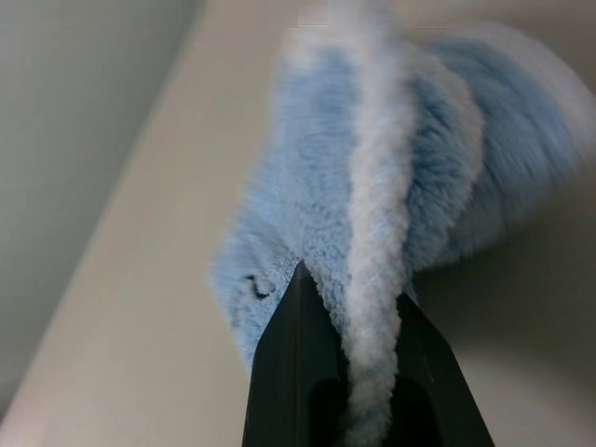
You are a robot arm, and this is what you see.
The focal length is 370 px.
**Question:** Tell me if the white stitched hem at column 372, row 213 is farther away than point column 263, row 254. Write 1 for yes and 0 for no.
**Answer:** 0

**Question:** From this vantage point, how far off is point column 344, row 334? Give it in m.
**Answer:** 0.062 metres, roughly.

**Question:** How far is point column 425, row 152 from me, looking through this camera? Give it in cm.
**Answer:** Roughly 6.8 centimetres from the viewpoint.

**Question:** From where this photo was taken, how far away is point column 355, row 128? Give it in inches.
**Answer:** About 2.6 inches from the camera.

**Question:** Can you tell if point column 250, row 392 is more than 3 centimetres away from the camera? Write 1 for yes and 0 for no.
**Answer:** 1

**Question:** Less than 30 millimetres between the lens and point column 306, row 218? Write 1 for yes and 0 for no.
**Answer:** 0

